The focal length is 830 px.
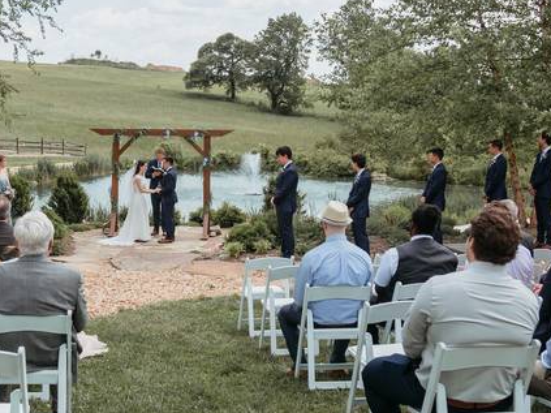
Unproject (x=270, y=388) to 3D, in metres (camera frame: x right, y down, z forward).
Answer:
(-0.05, 1.41, 6.55)

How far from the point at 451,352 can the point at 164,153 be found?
14.3m

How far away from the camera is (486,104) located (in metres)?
16.8

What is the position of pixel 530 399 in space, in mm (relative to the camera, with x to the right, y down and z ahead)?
(1371, 1047, 4817)

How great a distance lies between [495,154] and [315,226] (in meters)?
3.94

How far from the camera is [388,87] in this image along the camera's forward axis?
18053mm

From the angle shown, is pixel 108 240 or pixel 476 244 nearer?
pixel 476 244

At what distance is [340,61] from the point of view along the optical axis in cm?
2382

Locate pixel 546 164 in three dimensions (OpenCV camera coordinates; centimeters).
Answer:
(440, -70, 1440)

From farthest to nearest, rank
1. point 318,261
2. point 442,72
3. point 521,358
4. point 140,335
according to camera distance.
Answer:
1. point 442,72
2. point 140,335
3. point 318,261
4. point 521,358

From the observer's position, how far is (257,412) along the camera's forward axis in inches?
231

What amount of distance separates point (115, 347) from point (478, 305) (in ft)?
15.3

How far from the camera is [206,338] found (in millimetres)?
8650

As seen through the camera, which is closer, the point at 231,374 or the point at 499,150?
the point at 231,374

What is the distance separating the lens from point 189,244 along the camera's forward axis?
678 inches

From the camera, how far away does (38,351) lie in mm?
5136

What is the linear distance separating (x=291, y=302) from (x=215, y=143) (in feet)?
157

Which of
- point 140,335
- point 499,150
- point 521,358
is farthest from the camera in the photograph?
point 499,150

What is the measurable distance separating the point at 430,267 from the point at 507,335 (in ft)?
8.03

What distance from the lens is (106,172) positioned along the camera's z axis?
3849 cm

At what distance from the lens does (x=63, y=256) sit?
51.2 feet

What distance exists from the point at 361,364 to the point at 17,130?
5383 centimetres
